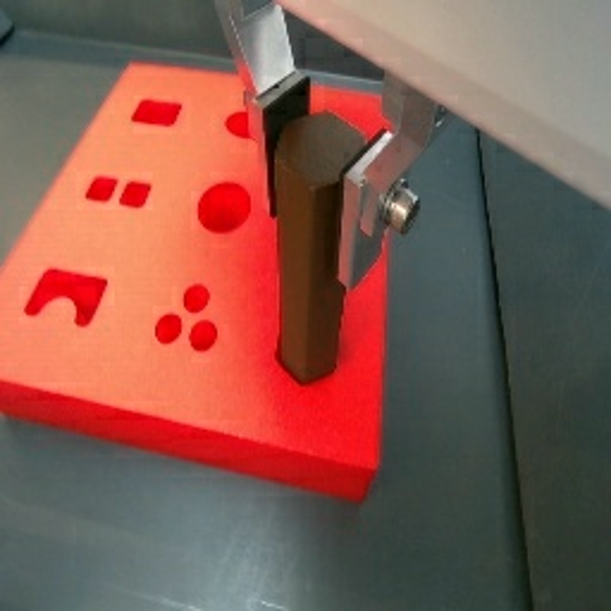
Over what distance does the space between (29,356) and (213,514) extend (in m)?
0.117

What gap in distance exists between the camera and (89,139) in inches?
10.76

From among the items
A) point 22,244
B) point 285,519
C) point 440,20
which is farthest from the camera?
point 22,244

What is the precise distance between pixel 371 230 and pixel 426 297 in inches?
6.96

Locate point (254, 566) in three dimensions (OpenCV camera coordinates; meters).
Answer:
(-0.024, 0.105, 0.197)

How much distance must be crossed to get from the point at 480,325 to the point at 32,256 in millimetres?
299

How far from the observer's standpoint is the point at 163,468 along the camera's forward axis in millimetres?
219

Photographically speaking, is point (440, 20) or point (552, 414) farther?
point (552, 414)

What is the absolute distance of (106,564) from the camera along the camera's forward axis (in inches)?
7.75

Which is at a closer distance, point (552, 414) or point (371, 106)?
point (552, 414)

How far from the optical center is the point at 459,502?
21.3 centimetres

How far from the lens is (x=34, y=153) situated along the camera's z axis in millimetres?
342

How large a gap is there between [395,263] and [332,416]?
0.138 metres

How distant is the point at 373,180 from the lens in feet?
0.356

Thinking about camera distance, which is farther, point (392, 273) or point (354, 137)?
point (392, 273)

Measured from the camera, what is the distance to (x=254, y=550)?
20.1 centimetres

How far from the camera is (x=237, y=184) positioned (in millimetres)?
254

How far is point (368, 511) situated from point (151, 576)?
12.0 cm

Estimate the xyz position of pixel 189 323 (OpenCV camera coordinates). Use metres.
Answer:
(-0.060, 0.008, 0.205)

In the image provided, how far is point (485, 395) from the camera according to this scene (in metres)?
0.243

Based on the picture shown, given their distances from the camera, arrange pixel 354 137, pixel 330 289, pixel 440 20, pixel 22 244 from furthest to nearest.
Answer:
1. pixel 22 244
2. pixel 330 289
3. pixel 354 137
4. pixel 440 20

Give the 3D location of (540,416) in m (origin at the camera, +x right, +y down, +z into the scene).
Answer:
(0.141, 0.049, 0.215)

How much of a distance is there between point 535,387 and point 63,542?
27.9 centimetres
